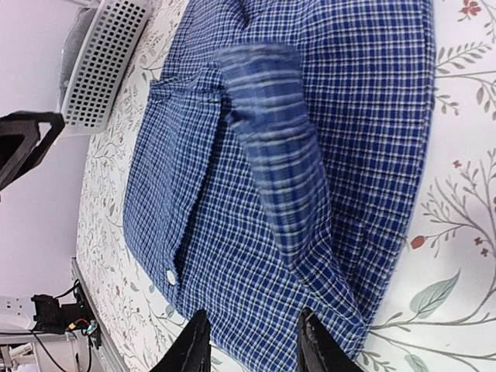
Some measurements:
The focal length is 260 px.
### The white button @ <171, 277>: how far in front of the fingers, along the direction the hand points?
The white button @ <171, 277>: 9.3 centimetres.

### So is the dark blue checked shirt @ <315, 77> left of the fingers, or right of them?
That's right.

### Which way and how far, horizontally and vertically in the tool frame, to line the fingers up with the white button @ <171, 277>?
Move 6.7 centimetres left and 7.2 centimetres down.

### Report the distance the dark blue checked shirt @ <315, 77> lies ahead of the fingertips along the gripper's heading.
Something like 10.0 centimetres.

